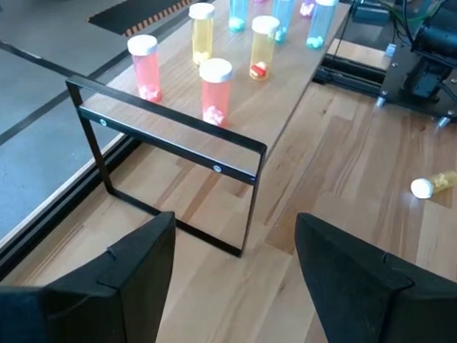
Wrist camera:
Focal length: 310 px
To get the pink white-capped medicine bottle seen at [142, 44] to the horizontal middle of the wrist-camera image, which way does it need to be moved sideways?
right
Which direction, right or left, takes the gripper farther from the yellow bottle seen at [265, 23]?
left
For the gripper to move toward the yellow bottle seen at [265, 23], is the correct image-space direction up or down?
up
